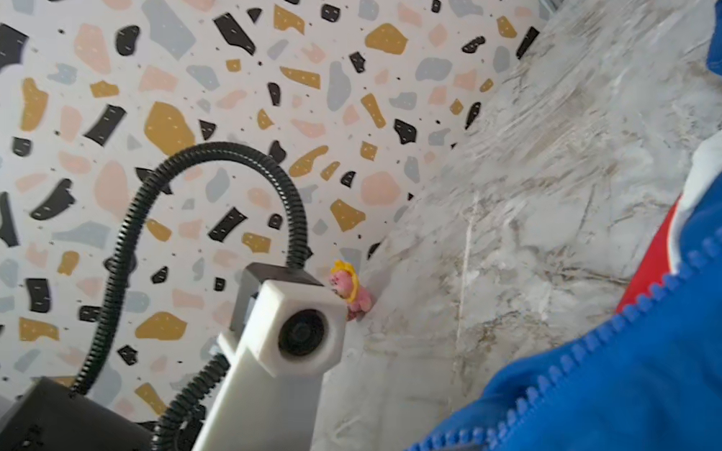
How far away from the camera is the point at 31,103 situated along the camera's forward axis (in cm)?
65.5

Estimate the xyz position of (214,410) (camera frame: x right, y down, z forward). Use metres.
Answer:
(-0.054, 0.067, 0.198)

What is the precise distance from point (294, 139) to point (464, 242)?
323 millimetres

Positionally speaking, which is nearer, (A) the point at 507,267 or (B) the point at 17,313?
(A) the point at 507,267

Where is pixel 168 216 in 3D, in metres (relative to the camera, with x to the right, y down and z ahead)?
(-0.248, -0.011, 0.700)

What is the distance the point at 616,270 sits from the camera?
12.03 inches

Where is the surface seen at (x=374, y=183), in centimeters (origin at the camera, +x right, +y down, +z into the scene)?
(2.7, -6.0, 74.7)

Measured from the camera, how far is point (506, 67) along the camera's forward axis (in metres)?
0.761

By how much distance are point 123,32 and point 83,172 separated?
170mm

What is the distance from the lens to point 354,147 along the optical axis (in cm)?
73.5

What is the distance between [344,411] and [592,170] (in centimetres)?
32.0

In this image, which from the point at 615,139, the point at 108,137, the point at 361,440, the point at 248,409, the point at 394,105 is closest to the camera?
the point at 248,409

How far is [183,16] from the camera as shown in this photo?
0.671m

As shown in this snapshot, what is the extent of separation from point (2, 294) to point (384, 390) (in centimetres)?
51.0

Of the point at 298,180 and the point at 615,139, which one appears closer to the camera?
the point at 615,139

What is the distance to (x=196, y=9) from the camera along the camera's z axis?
67.3 centimetres

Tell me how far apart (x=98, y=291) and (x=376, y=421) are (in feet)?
1.462

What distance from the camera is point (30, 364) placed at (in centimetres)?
69.2

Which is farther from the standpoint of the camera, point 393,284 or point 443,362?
point 393,284

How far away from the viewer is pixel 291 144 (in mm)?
718

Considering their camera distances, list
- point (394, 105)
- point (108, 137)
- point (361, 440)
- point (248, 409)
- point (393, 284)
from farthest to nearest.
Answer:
point (394, 105), point (108, 137), point (393, 284), point (361, 440), point (248, 409)

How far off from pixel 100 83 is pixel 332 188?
1.012 ft

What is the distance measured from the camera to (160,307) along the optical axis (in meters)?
0.713
